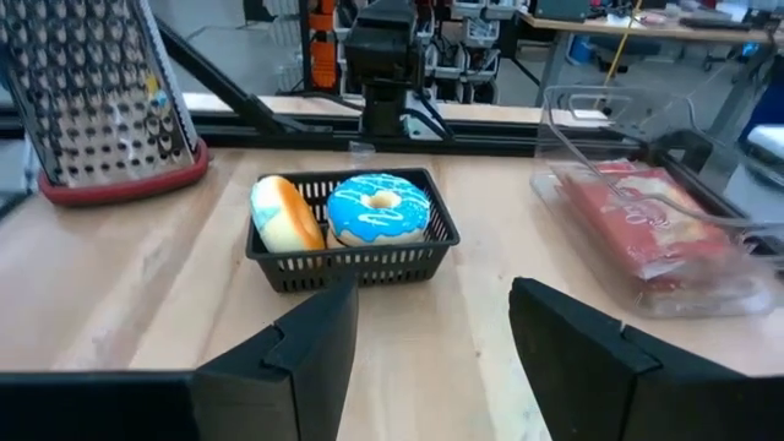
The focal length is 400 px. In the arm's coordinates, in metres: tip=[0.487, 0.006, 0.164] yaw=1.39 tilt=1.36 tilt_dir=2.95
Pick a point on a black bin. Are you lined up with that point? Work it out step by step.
Black bin: pixel (366, 260)
Spot straight below the gripper: below the image
Error right in the image ~ -0.026 m
Error up in the image ~ 0.147 m
Image right, in the arm's axes = (cos(yaw), sin(yaw)) = (cos(1.39), sin(1.39)) = (0.180, 0.984)
Image up, in the arm's axes = (-sin(yaw), cos(yaw)) = (-0.984, 0.180)
Move = error right * image right + error up * image up = -0.026 * (0.180, 0.984) + 0.147 * (-0.984, 0.180) = (-0.149, 0.001) m
Goal = tip + move = (0.487, 0.006) + (-0.149, 0.001) = (0.338, 0.007) m
Distance to move = sqrt((-0.149)**2 + 0.001**2) = 0.149 m
Lined up (within 0.02 m)? 0.149 >= 0.02, so no
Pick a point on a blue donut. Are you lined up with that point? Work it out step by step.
Blue donut: pixel (376, 210)
Spot straight below the gripper: below the image
Error right in the image ~ -0.021 m
Error up in the image ~ 0.181 m
Image right, in the arm's axes = (cos(yaw), sin(yaw)) = (cos(1.39), sin(1.39)) = (0.180, 0.984)
Image up, in the arm's axes = (-sin(yaw), cos(yaw)) = (-0.984, 0.180)
Move = error right * image right + error up * image up = -0.021 * (0.180, 0.984) + 0.181 * (-0.984, 0.180) = (-0.182, 0.012) m
Goal = tip + move = (0.487, 0.006) + (-0.182, 0.012) = (0.305, 0.018) m
Distance to move = sqrt((-0.182)**2 + 0.012**2) = 0.182 m
Lined up (within 0.02 m)? 0.182 >= 0.02, so no
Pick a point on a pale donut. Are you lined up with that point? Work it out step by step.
Pale donut: pixel (284, 214)
Spot straight below the gripper: below the image
Error right in the image ~ -0.087 m
Error up in the image ~ 0.165 m
Image right, in the arm's axes = (cos(yaw), sin(yaw)) = (cos(1.39), sin(1.39)) = (0.180, 0.984)
Image up, in the arm's axes = (-sin(yaw), cos(yaw)) = (-0.984, 0.180)
Move = error right * image right + error up * image up = -0.087 * (0.180, 0.984) + 0.165 * (-0.984, 0.180) = (-0.178, -0.056) m
Goal = tip + move = (0.487, 0.006) + (-0.178, -0.056) = (0.309, -0.050) m
Distance to move = sqrt((-0.178)**2 + (-0.056)**2) = 0.187 m
Lined up (within 0.02 m)? 0.187 >= 0.02, so no
